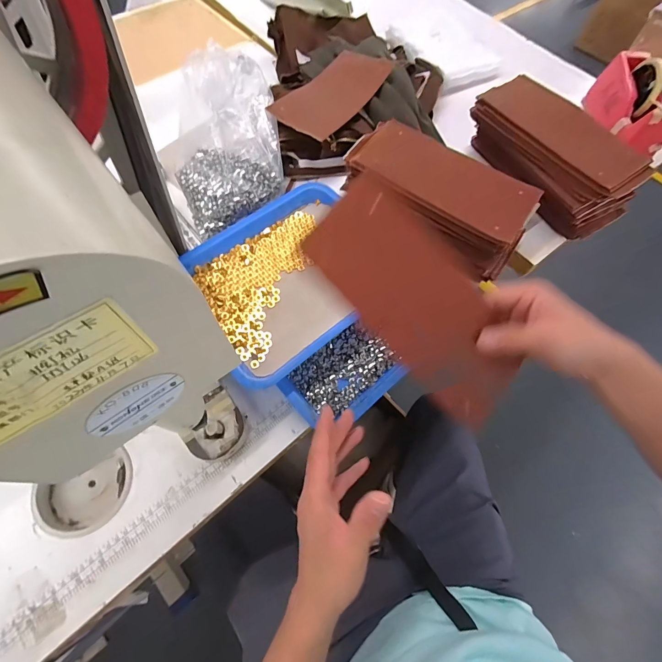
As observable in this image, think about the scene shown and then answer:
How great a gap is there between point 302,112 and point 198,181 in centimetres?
20.2

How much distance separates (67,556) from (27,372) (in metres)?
0.38

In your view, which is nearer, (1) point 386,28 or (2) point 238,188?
(2) point 238,188

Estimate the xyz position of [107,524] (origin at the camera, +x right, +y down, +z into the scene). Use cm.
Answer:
(-25.0, 21.6, 38.7)

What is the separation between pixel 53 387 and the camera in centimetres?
13.9

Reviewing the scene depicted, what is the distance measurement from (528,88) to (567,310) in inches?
17.63

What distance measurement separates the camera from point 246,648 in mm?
478

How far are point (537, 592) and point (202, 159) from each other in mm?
1333

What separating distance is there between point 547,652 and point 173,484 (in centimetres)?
46.7

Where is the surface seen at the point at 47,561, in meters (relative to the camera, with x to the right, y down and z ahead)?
(-0.300, 0.244, 0.367)

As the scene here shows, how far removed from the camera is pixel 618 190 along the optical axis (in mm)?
484

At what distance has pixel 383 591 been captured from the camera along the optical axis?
0.49 metres

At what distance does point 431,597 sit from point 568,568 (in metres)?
0.78

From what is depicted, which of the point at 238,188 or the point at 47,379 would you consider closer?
the point at 47,379

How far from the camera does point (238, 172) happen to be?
20.71 inches

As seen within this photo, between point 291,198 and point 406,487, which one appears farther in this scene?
point 406,487

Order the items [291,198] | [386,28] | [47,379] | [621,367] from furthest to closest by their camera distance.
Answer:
[386,28] > [291,198] > [621,367] > [47,379]

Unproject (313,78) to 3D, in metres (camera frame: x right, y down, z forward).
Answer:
(-0.030, -0.443, 0.608)

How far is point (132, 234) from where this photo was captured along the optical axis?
156mm

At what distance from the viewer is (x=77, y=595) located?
35.7 cm

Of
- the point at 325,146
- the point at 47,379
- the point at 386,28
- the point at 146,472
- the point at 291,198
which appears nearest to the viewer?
the point at 47,379

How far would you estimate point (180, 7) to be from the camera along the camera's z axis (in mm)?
784

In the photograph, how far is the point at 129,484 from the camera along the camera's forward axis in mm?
412
